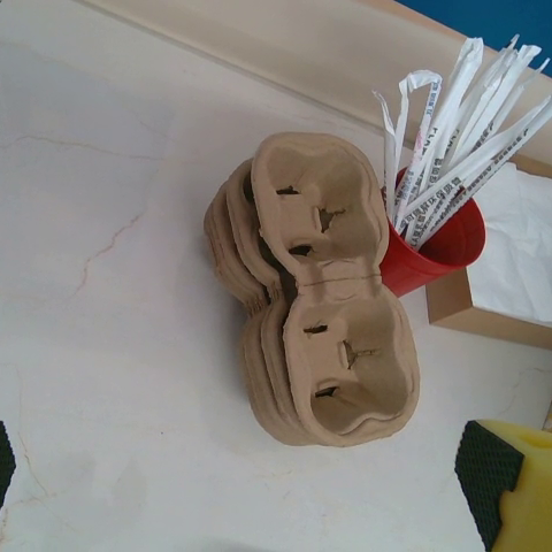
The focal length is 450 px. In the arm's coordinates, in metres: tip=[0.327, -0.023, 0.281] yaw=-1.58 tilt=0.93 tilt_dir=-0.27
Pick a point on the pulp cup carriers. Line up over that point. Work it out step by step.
Pulp cup carriers: pixel (327, 288)
Going straight down, the gripper lands at: (112, 473)
Gap right in the picture: about 0.119 m
Gap up in the picture: about 0.112 m
Picture right, in the arm's axes = (cos(yaw), sin(yaw)) = (cos(-1.58), sin(-1.58)) = (-0.009, -1.000)
Picture up, in the arm's axes = (-sin(yaw), cos(yaw)) = (1.000, -0.009)
Move = gap right * picture right + gap up * picture up = 0.119 * (-0.009, -1.000) + 0.112 * (1.000, -0.009) = (0.111, -0.120) m
Goal = tip + move = (0.327, -0.023) + (0.111, -0.120) = (0.438, -0.143) m
Distance to move = sqrt(0.111^2 + (-0.120)^2) = 0.163 m
Lined up before the move (within 0.02 m)? 0.163 >= 0.02, so no
